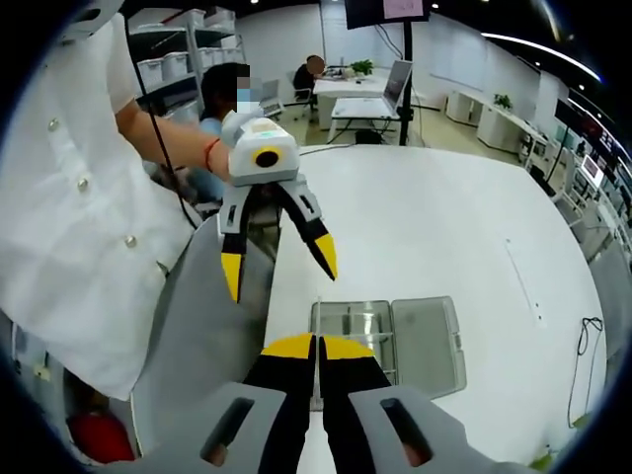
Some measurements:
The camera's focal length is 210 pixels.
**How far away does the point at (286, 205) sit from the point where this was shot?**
25.2 centimeters

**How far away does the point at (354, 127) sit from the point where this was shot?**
234.9 centimeters

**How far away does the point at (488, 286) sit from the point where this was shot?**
32.0 centimeters

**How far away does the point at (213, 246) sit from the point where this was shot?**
29.5 centimeters

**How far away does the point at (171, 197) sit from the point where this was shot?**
24.6 centimeters

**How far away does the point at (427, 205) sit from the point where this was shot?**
48.3 centimeters

